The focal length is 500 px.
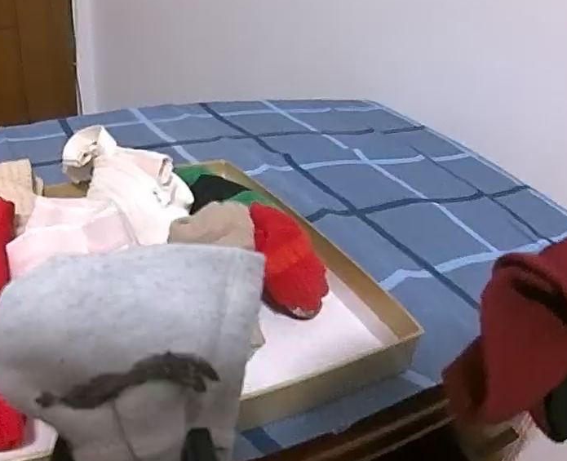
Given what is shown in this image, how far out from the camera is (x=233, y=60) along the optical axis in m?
1.07

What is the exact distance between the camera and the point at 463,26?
716 mm

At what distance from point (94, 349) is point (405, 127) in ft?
2.32

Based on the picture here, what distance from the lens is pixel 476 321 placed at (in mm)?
327

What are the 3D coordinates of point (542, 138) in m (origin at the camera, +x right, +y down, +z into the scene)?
(0.407, -0.153, 0.689)

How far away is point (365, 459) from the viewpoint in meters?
0.24

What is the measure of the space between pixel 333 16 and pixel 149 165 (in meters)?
0.68

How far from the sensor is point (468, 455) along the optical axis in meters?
0.31

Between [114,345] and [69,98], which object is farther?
[69,98]

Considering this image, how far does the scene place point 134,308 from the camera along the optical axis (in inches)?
4.10

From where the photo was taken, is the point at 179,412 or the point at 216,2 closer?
the point at 179,412

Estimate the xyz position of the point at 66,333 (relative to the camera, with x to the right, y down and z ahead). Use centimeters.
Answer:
(-4.7, 2.2, 9.9)

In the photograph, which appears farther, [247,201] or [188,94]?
[188,94]

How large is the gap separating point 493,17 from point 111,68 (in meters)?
1.08

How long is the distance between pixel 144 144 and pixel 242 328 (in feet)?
1.52

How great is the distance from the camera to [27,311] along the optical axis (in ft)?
0.33

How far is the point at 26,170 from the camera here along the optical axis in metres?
0.33

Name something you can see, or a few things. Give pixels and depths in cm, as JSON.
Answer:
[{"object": "tray", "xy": [360, 365], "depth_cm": 24.6}, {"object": "grey cloth", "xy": [123, 333], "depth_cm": 10.1}]
